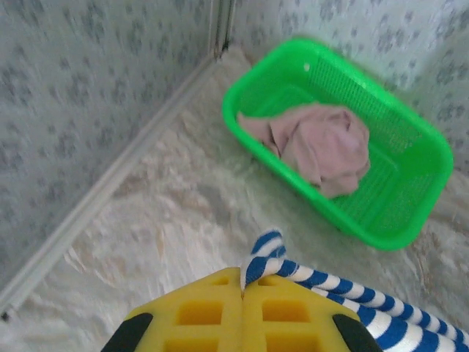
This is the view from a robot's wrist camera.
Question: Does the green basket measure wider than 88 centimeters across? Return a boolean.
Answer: false

